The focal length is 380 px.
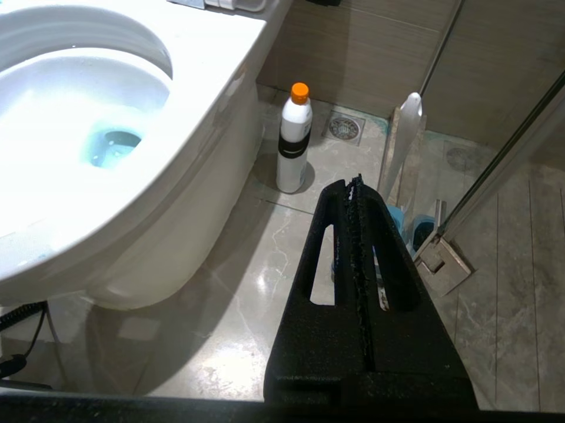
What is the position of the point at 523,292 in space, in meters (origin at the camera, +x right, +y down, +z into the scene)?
(0.501, 0.169, 0.756)

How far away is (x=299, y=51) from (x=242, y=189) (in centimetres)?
37.8

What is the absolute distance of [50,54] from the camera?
1.929 ft

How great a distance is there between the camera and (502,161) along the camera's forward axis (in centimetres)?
35.1

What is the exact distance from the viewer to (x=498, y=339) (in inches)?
27.70

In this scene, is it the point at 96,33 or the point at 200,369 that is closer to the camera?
the point at 96,33

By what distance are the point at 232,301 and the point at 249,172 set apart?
0.993 feet

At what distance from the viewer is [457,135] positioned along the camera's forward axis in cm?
96.5

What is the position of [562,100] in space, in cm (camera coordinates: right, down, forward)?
(21.8, -8.7, 28.0)

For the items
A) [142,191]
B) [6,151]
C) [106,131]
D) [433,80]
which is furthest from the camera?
[433,80]

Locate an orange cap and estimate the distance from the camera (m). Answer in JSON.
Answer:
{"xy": [300, 93], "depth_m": 0.676}

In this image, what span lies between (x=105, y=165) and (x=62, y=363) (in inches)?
13.77

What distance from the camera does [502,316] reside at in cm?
72.7

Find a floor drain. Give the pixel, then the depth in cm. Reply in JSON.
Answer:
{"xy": [344, 126], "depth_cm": 99.8}

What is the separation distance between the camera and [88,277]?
44.6cm

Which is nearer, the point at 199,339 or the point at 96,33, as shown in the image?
the point at 96,33

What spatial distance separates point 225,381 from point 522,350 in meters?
0.559

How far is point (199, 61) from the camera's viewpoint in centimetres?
50.1

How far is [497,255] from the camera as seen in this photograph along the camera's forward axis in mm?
797
